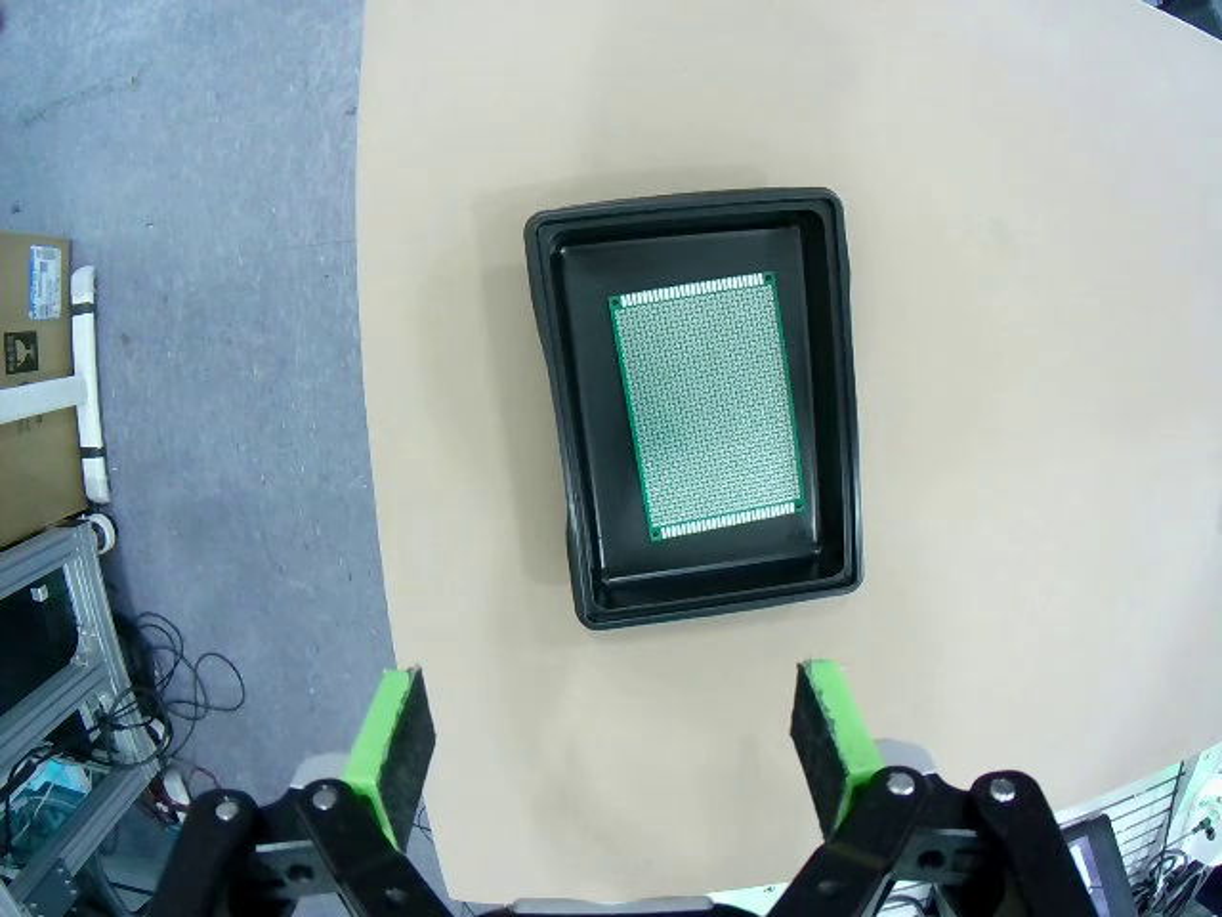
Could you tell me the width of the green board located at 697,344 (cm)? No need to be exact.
8
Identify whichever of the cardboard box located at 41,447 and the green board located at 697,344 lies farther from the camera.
cardboard box
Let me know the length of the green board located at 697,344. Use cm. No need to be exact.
12
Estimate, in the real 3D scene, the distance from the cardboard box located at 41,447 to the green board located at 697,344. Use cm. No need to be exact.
137
